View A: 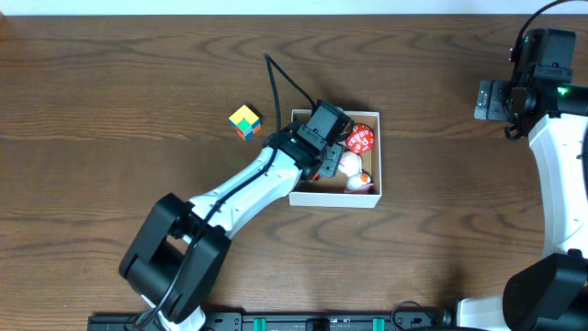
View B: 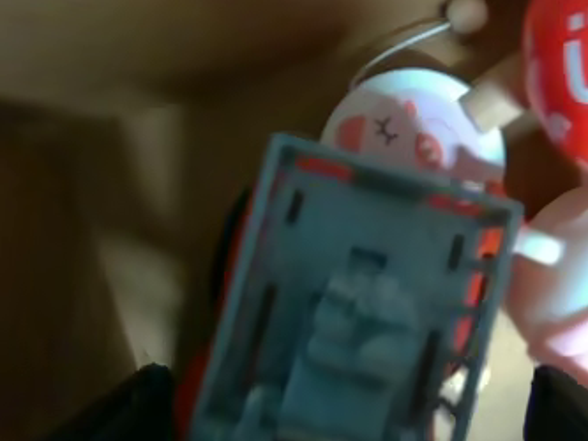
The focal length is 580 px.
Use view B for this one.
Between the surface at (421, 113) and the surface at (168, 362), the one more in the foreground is the surface at (421, 113).
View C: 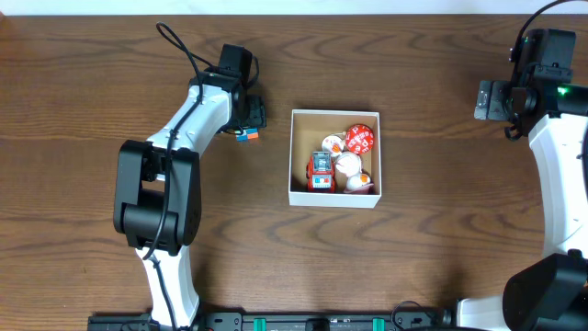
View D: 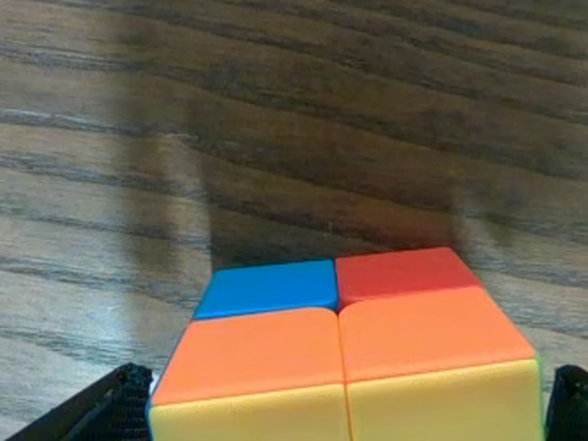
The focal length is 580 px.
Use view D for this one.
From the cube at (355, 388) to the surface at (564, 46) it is 3.1 inches.
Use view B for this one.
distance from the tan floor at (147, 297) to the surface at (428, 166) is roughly 3.4 inches
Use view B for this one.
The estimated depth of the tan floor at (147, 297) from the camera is 6.5 inches.
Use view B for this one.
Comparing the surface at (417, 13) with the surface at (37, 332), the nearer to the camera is the surface at (37, 332).
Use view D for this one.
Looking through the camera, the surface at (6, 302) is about 4.8 inches away.
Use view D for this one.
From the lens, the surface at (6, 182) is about 4.6 inches away.
